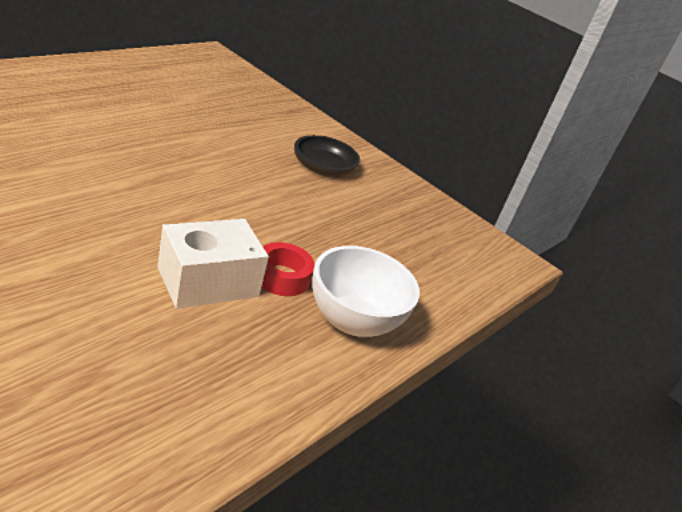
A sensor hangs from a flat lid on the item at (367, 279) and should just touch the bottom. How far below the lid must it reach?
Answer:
0.04 m
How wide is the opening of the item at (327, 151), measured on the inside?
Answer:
0.07 m
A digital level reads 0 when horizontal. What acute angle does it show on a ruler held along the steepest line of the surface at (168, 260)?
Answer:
90°
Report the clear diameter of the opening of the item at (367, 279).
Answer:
0.08 m
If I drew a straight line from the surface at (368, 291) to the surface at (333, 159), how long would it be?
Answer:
0.24 m
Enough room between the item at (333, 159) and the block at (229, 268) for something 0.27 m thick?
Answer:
No
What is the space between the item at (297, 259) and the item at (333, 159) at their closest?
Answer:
0.15 m
